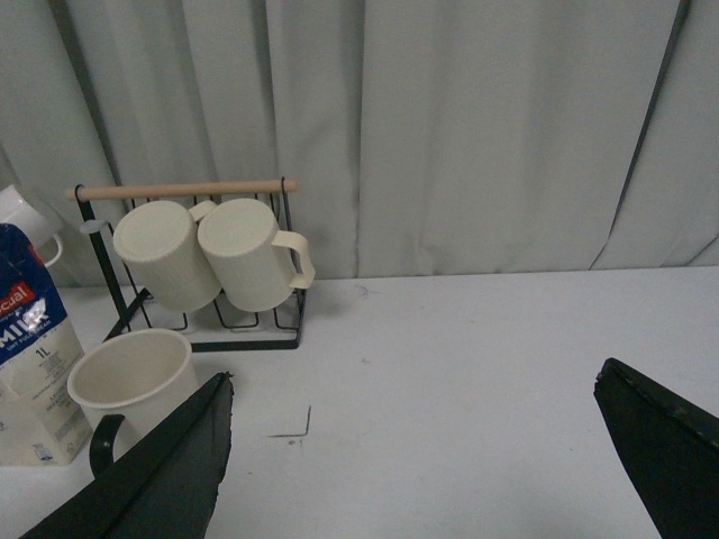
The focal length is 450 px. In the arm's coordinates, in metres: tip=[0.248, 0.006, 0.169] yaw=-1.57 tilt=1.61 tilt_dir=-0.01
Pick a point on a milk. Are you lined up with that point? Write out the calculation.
Milk: pixel (35, 371)
Going straight down, the gripper lands: below the image
Gap right in the image ≈ -0.265 m
Gap up in the image ≈ 0.191 m
Image right, in the arm's axes = (cos(yaw), sin(yaw)) = (cos(-1.57), sin(-1.57)) = (0.001, -1.000)
Image up, in the arm's axes = (-sin(yaw), cos(yaw)) = (1.000, 0.001)
Move = gap right * image right + gap up * image up = -0.265 * (0.001, -1.000) + 0.191 * (1.000, 0.001) = (0.191, 0.265) m
New position = tip + move = (0.248, 0.006) + (0.191, 0.265) = (0.439, 0.271) m
Distance to move = sqrt(0.191^2 + 0.265^2) = 0.327 m
Lined up (within 0.02 m)? 0.327 >= 0.02, so no
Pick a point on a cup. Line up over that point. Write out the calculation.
Cup: pixel (128, 375)
Going straight down, the gripper lands: below the image
Gap right in the image ≈ -0.223 m
Gap up in the image ≈ 0.234 m
Image right, in the arm's axes = (cos(yaw), sin(yaw)) = (cos(-1.57), sin(-1.57)) = (0.001, -1.000)
Image up, in the arm's axes = (-sin(yaw), cos(yaw)) = (1.000, 0.001)
Move = gap right * image right + gap up * image up = -0.223 * (0.001, -1.000) + 0.234 * (1.000, 0.001) = (0.234, 0.223) m
New position = tip + move = (0.248, 0.006) + (0.234, 0.223) = (0.482, 0.229) m
Distance to move = sqrt(0.234^2 + 0.223^2) = 0.323 m
Lined up before moving (within 0.02 m)? 0.323 >= 0.02, so no
